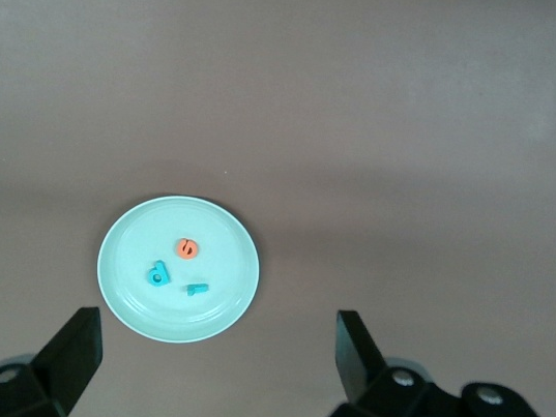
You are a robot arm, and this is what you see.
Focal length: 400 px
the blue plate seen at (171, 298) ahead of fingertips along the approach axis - 35 cm
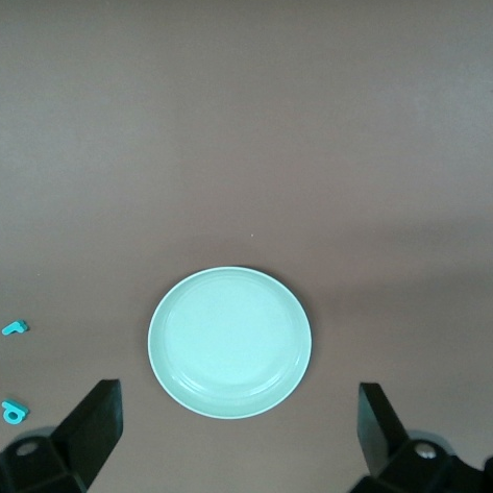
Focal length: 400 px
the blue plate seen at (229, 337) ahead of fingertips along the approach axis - 34 cm
